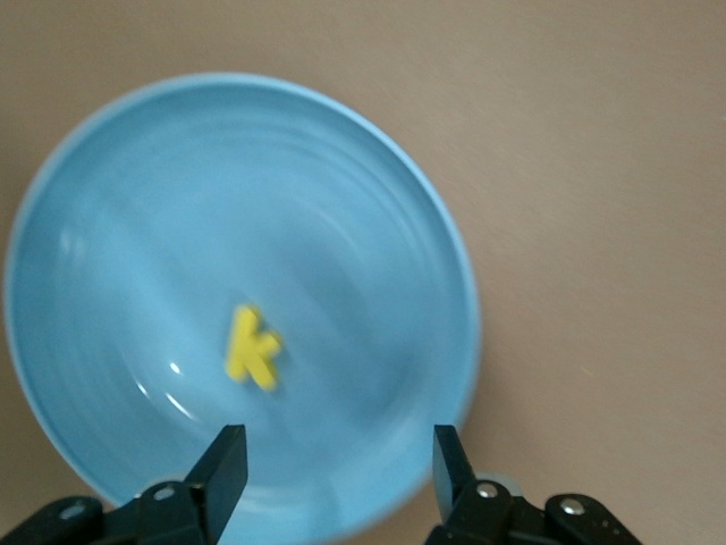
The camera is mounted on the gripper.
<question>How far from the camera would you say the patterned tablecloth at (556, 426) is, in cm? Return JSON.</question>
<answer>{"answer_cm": null}</answer>
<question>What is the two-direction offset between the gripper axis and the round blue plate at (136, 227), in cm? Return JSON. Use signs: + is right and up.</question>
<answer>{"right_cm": -9.3, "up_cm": 8.1}</answer>
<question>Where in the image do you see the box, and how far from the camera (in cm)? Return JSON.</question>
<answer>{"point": null, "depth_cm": null}</answer>
